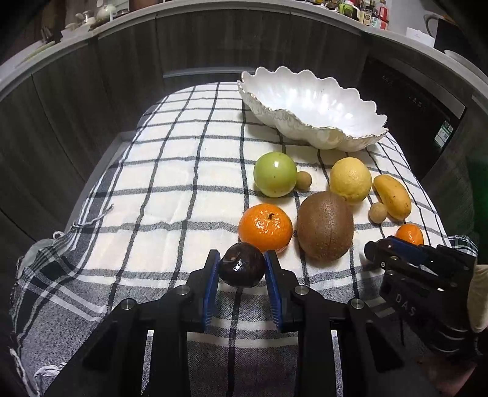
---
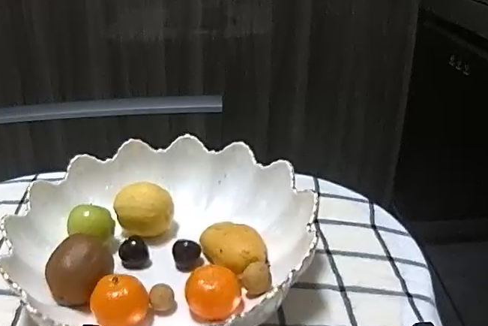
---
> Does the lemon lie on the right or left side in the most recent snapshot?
Left
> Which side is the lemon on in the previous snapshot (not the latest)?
Right
